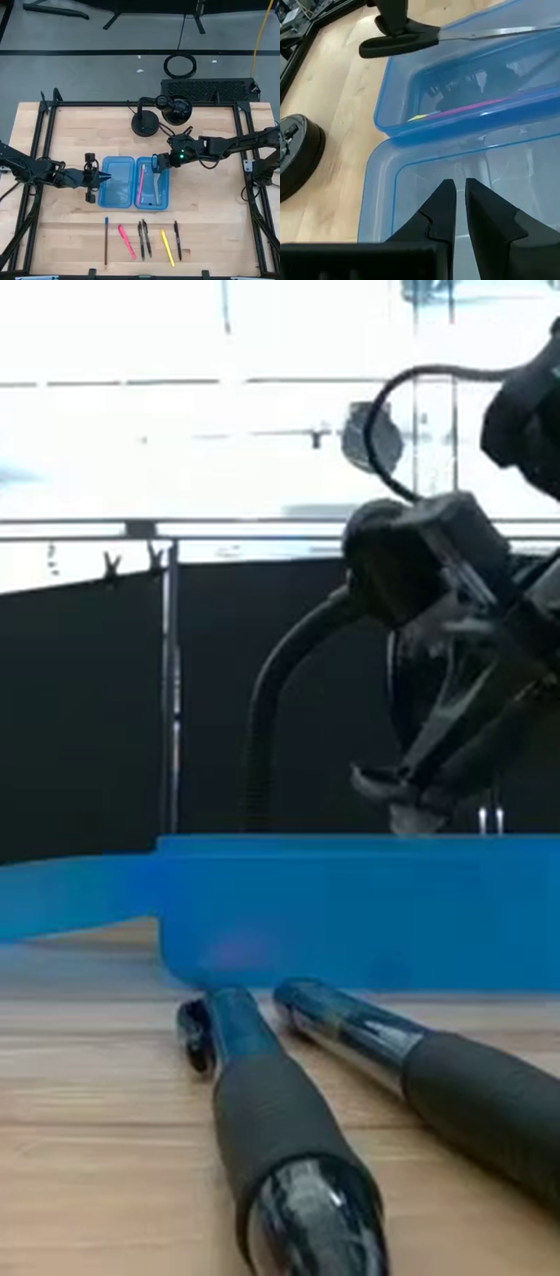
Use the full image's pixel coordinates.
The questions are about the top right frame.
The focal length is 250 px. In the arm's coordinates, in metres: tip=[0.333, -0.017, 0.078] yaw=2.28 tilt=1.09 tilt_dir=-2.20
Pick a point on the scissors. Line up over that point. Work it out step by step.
Scissors: at (495, 33)
Where the gripper would land: (500, 248)
Gap right in the image: about 0.036 m
Gap up in the image: about 0.215 m
Image right, in the arm's axes = (cos(yaw), sin(yaw)) = (cos(2.28), sin(2.28)) = (-0.651, 0.759)
Image up, in the arm's axes = (-sin(yaw), cos(yaw)) = (-0.759, -0.651)
Move = gap right * image right + gap up * image up = 0.036 * (-0.651, 0.759) + 0.215 * (-0.759, -0.651) = (-0.187, -0.113) m
Goal = tip + move = (0.333, -0.017) + (-0.187, -0.113) = (0.146, -0.130) m
Length of the move = sqrt((-0.187)^2 + (-0.113)^2) = 0.218 m
Lined up already (within 0.02 m)? 0.218 >= 0.02, so no
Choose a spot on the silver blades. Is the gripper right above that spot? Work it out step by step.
Silver blades: at (517, 33)
Where the gripper would land: (500, 248)
Gap right in the image: about 0.059 m
Gap up in the image: about 0.214 m
Image right, in the arm's axes = (cos(yaw), sin(yaw)) = (cos(2.28), sin(2.28)) = (-0.651, 0.759)
Image up, in the arm's axes = (-sin(yaw), cos(yaw)) = (-0.759, -0.651)
Move = gap right * image right + gap up * image up = 0.059 * (-0.651, 0.759) + 0.214 * (-0.759, -0.651) = (-0.201, -0.095) m
Goal = tip + move = (0.333, -0.017) + (-0.201, -0.095) = (0.132, -0.112) m
Length of the move = sqrt((-0.201)^2 + (-0.095)^2) = 0.222 m
Lined up (within 0.02 m)? 0.222 >= 0.02, so no
